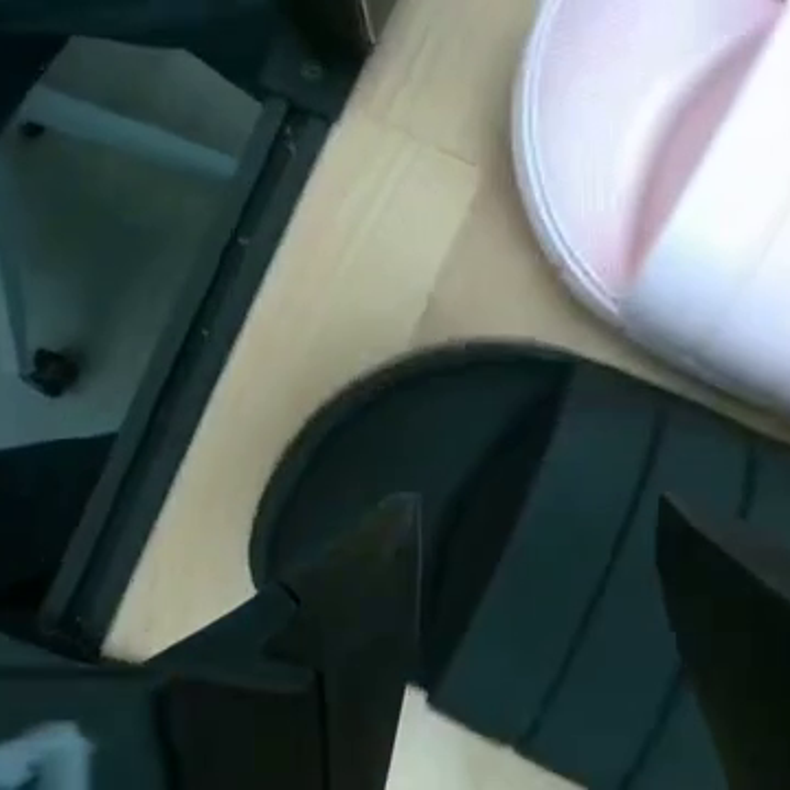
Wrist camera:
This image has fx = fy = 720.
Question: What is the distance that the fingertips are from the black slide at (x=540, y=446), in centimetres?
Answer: about 5.8 centimeters

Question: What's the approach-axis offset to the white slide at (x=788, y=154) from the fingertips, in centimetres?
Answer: about 7.7 centimeters

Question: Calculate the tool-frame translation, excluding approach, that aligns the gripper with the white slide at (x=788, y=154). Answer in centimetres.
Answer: 6.3 centimeters to the right; 5.1 centimeters up

